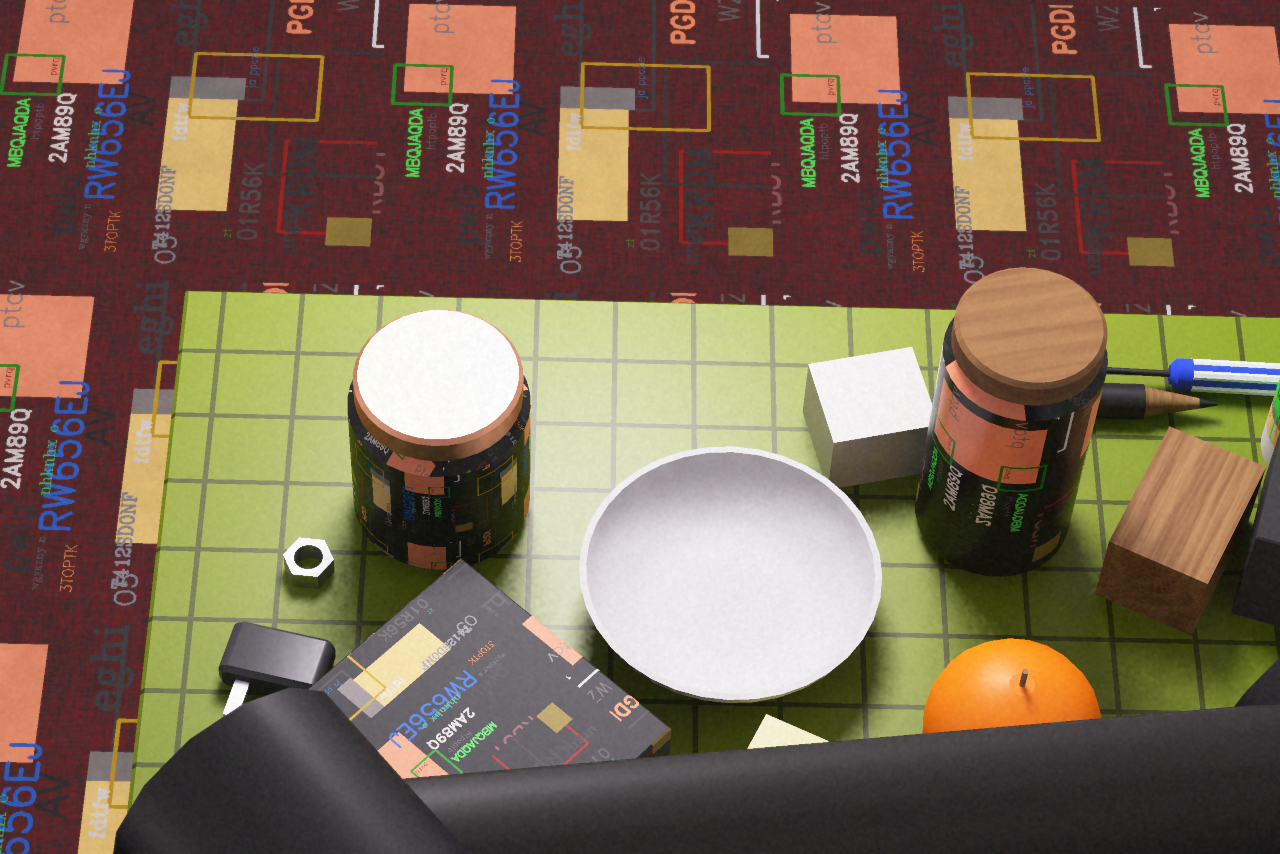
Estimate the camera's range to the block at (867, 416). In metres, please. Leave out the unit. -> 1.45
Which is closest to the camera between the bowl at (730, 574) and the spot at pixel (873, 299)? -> bowl at (730, 574)
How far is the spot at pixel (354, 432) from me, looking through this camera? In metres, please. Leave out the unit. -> 1.39
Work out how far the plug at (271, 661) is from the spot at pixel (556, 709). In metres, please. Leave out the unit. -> 0.13
